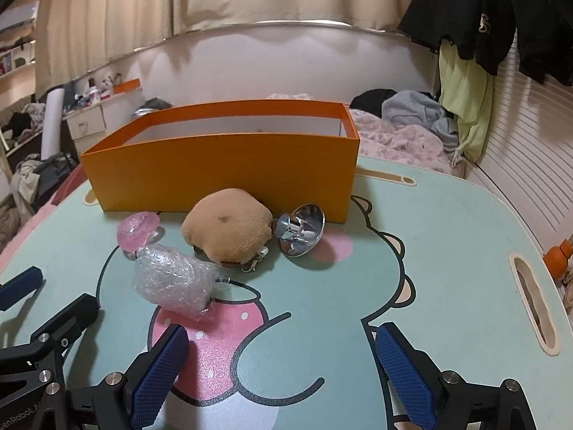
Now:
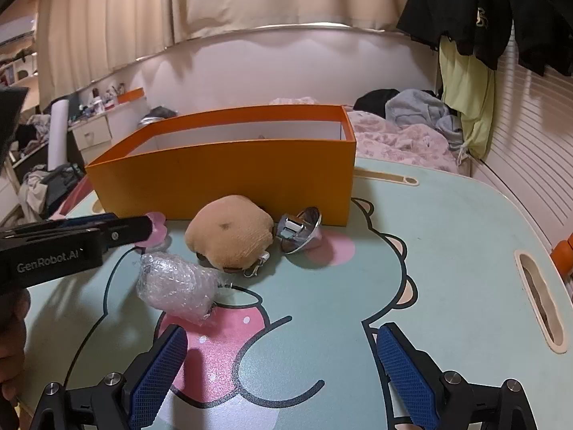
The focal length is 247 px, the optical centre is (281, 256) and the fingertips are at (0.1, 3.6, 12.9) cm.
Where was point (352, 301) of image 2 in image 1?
[350, 299]
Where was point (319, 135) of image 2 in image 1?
[318, 131]
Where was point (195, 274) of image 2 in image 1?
[194, 268]
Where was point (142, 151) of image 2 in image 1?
[138, 141]
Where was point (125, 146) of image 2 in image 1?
[121, 136]
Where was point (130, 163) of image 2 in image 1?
[125, 153]
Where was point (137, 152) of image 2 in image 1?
[133, 141]
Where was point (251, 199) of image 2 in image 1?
[250, 192]
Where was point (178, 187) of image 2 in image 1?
[177, 178]
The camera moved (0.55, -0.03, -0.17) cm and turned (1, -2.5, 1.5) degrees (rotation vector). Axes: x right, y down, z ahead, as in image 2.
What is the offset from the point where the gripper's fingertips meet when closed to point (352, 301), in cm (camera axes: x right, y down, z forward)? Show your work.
In image 1: (350, 299)
Lens distortion: small
Without the rotation = (350, 299) rotated by (-1, 2.5, -1.5) degrees = (363, 302)
Shift in x = 363 - 352 = 11 px
Pixels from centre = 363 - 281 = 82 px
Depth = (focal length * move right - pixels from centre * move ahead) / shift = (247 * 0.55 - 82 * (-0.17)) / 11 = (135.85 - (-13.94)) / 11 = 149.79 / 11 = 13.6 cm
Right of the camera: about 4.1 cm
Down from the camera: about 2.5 cm
Offset = (right, down, depth) - fingertips = (4.1, 2.5, 13.6) - (0.1, 3.6, 12.9) = (4.0, -1.1, 0.7) cm
Is that point where the fingertips would close? maybe
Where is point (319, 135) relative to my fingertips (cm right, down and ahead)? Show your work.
In image 1: (318, 131)
Lens distortion: too large to triangulate
Depth by eye: about 23.9 cm
Right of the camera: about 4.0 cm
Down from the camera: about -12.9 cm
Offset = (right, down, depth) - fingertips = (4.0, -12.9, 23.9) - (0.1, 3.6, 12.9) = (3.9, -16.5, 11.0) cm
Is that point where the fingertips would close? no
